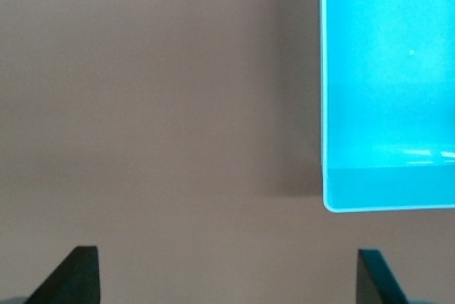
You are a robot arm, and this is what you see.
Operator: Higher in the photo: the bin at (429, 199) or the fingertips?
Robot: the bin at (429, 199)
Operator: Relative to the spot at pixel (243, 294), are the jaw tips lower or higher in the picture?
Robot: higher
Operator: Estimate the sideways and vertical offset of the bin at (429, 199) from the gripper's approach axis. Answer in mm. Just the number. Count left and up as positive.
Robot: -202, -91
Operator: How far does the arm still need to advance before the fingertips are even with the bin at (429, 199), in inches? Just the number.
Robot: 12.4
